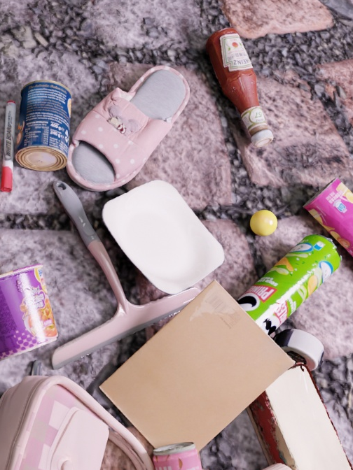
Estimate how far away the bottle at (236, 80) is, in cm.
105.3
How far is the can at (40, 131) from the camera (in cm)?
92.3
